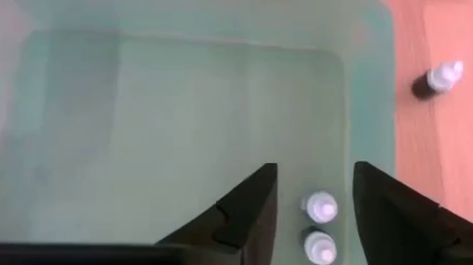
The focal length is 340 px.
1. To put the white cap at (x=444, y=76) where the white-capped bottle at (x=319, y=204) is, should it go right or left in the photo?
Left
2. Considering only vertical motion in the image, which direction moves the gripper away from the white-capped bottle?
Up
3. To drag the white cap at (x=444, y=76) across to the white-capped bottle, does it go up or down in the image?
Down
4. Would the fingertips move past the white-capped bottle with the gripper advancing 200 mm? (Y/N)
Y
